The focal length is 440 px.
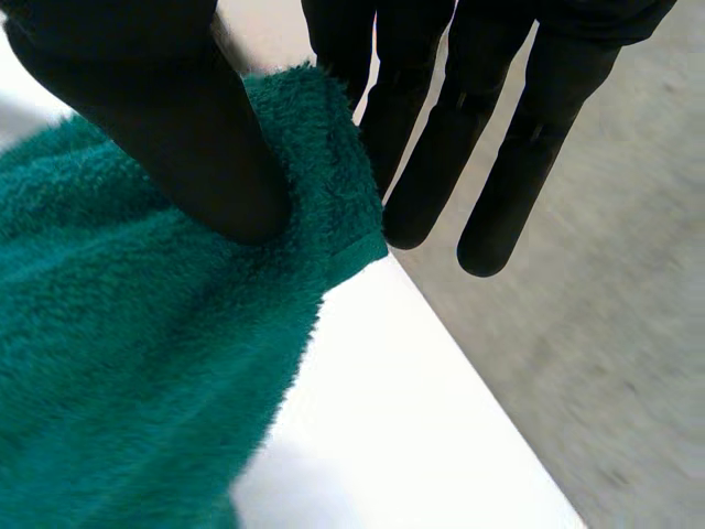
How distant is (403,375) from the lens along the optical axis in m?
0.554

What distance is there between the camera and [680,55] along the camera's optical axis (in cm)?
59.7

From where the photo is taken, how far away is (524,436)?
2.132ft

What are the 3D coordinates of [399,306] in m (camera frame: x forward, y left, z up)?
(0.710, -0.083, -0.075)

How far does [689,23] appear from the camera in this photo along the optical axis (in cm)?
59.6

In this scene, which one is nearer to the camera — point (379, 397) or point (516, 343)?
point (379, 397)

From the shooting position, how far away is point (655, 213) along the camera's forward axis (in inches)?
23.10

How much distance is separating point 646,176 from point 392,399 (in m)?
0.470

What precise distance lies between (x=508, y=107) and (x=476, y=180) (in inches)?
5.39

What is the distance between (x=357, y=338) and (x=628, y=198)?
435 millimetres

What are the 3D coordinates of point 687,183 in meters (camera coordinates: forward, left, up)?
(0.567, -0.448, 0.102)

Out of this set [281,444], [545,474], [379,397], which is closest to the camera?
[281,444]

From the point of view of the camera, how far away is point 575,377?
2.034 ft

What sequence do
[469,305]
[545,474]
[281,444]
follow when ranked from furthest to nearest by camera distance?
[469,305] > [545,474] > [281,444]

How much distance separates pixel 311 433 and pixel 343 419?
4.8cm

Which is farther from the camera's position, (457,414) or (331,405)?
(457,414)

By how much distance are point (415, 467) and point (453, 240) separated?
45.4 centimetres

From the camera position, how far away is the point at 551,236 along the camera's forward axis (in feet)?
2.226

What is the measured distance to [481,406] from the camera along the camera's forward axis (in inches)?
25.06

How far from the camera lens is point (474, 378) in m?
0.690

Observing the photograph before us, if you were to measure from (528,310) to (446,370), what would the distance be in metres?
0.166

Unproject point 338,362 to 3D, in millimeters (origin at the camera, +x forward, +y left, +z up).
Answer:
(490, 11, -114)

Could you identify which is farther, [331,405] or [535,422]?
[535,422]
